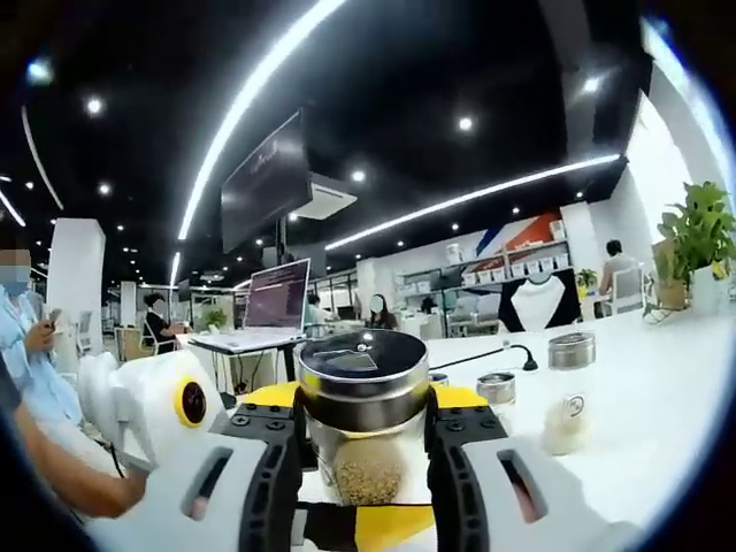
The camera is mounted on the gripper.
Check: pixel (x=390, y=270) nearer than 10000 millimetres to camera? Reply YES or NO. YES.
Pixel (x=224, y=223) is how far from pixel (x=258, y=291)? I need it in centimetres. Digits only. 36.9
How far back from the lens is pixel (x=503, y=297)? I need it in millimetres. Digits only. 1157
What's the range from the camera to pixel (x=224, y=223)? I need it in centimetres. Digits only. 93.5
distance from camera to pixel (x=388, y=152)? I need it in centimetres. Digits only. 287.4
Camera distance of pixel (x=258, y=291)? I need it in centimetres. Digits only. 86.7
